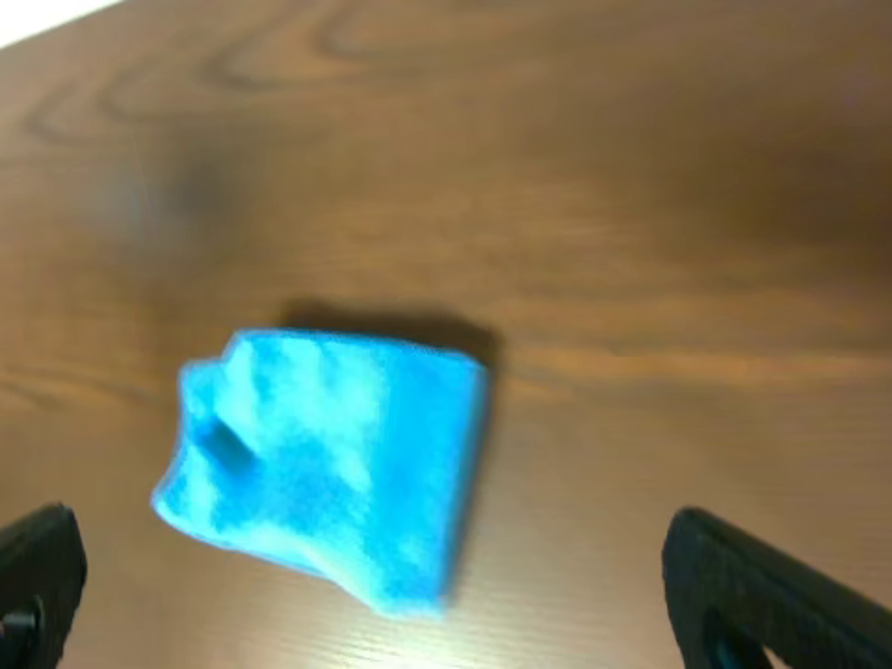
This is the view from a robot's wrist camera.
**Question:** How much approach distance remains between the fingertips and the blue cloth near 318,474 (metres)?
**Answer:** 0.163 metres

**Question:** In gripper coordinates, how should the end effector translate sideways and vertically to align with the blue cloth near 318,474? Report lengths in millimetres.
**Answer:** 23 millimetres to the left, then 111 millimetres down

